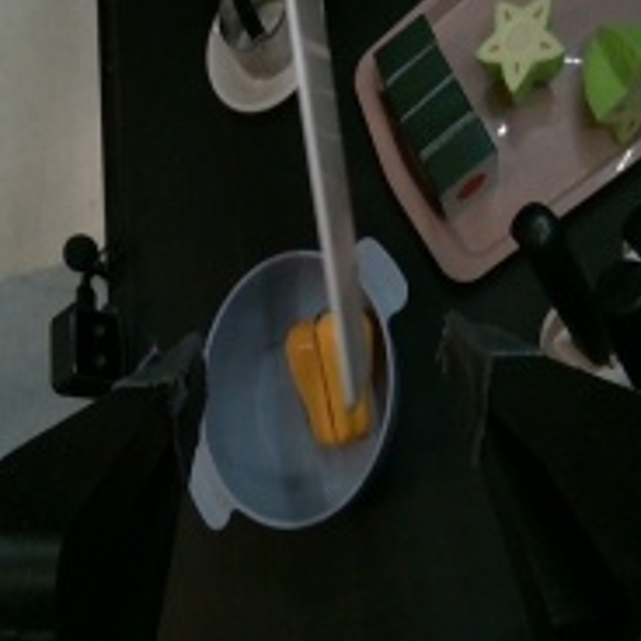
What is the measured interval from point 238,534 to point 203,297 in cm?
13.2

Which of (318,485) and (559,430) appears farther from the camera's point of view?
(318,485)

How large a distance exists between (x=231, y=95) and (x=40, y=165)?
137.8 centimetres

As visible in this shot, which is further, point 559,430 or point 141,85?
point 141,85

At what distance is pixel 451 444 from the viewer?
0.330 meters

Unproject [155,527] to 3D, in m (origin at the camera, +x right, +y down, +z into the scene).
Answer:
(-0.034, 0.032, 0.114)

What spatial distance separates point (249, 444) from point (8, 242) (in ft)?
4.855

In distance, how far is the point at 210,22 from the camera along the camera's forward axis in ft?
1.546

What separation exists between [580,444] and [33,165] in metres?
1.776

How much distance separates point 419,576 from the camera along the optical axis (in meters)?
0.320

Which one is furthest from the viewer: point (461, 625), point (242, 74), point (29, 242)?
point (29, 242)

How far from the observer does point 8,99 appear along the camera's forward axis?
1.693 metres

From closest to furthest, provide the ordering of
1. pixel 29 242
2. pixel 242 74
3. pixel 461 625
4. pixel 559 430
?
pixel 559 430
pixel 461 625
pixel 242 74
pixel 29 242

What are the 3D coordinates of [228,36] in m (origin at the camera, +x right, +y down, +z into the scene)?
(-0.074, -0.170, 0.427)

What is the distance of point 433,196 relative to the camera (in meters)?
0.359

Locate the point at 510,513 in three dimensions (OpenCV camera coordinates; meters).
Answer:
(0.040, 0.030, 0.118)

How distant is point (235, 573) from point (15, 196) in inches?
60.45

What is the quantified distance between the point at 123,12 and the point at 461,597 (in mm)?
479

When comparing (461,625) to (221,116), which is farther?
(221,116)

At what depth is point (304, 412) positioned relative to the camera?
0.352 meters

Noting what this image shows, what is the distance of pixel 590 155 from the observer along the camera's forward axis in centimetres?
33.7

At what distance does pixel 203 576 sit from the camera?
362 mm

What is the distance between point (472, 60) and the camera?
379 millimetres
